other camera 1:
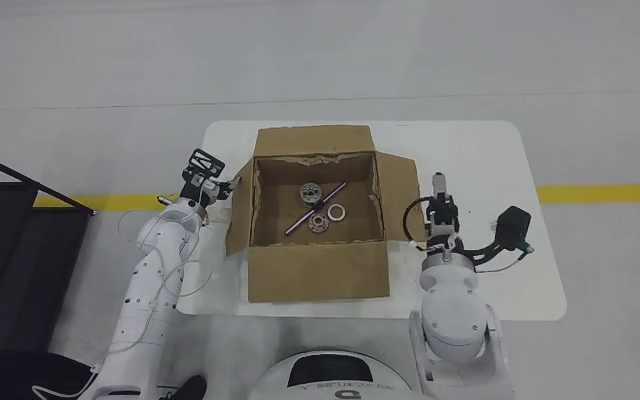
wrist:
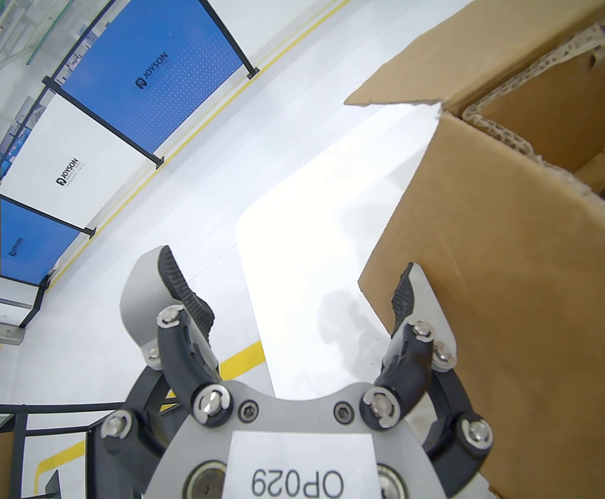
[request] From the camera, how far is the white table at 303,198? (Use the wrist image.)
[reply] 2.1 feet
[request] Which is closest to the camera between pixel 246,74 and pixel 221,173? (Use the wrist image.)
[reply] Pixel 221,173
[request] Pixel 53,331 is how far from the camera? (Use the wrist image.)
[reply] 7.8 feet
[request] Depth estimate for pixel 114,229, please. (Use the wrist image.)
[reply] 8.2 feet
